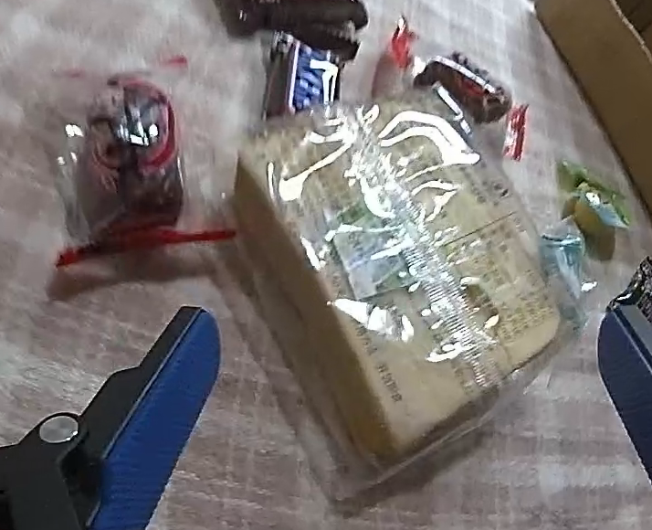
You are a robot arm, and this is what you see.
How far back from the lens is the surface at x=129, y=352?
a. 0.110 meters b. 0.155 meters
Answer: b
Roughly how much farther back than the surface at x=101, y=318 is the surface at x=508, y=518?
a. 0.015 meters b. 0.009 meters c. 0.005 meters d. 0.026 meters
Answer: d
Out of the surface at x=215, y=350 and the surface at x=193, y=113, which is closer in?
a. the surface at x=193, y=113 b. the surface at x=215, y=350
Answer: b
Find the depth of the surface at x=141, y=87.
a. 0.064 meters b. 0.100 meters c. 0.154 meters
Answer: c
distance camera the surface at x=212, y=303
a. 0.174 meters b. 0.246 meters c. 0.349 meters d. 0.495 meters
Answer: a
